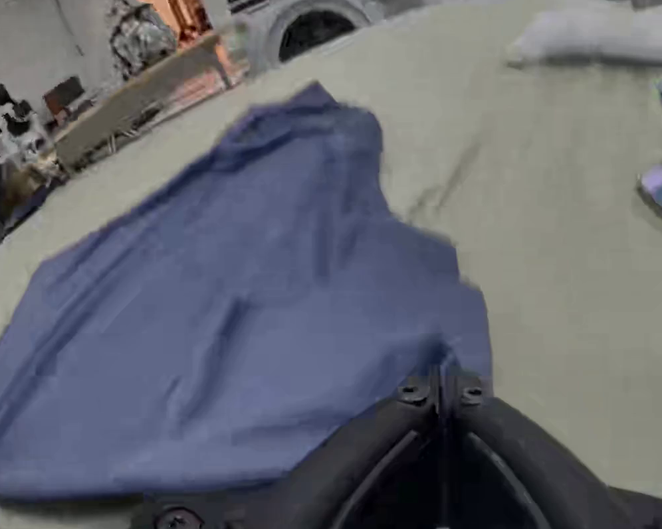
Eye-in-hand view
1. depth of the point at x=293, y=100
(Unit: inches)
19.3
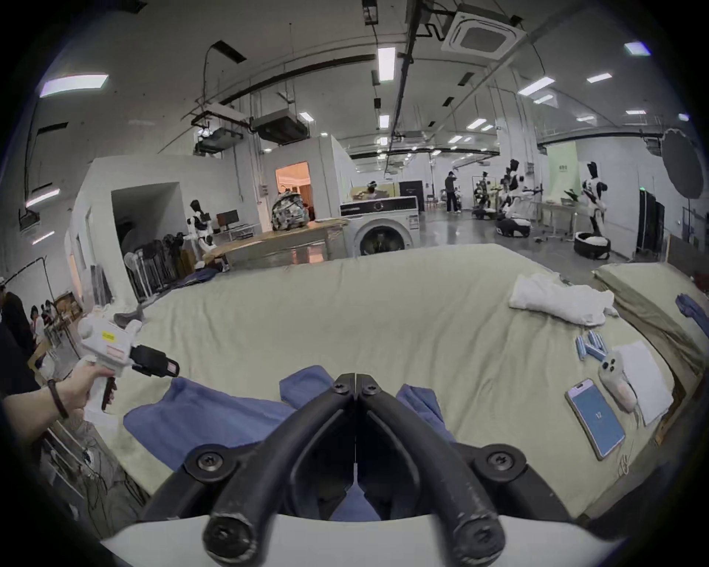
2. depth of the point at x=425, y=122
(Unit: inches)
220.5
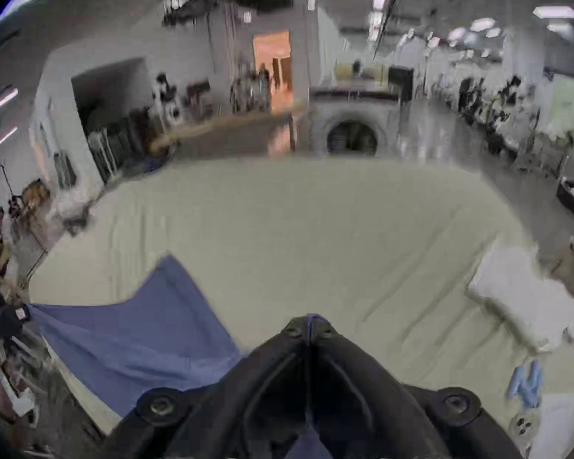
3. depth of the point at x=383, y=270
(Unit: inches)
15.9
